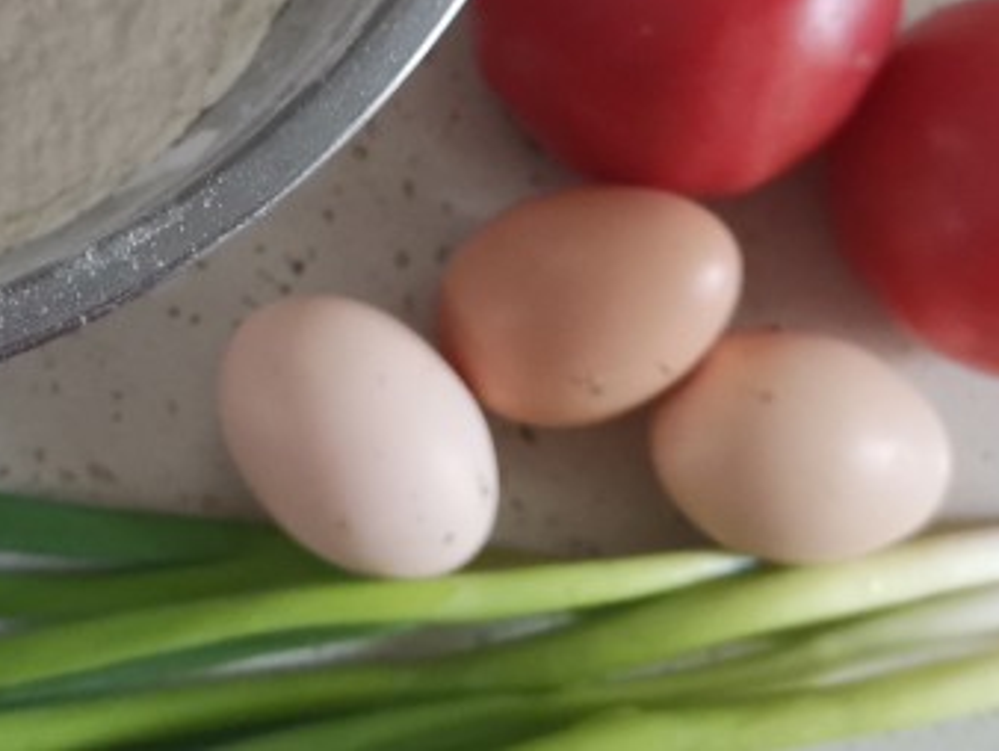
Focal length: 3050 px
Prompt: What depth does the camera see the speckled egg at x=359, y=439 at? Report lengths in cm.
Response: 54.7 centimetres.

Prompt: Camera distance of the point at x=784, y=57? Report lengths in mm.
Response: 572 millimetres.

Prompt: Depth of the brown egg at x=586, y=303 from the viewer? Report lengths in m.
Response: 0.563 metres.

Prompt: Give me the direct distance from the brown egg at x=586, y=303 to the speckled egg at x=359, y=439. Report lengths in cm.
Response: 5.1 centimetres.

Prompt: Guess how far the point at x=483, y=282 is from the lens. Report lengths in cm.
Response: 57.4 centimetres.

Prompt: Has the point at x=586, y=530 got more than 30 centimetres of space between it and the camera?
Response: Yes.

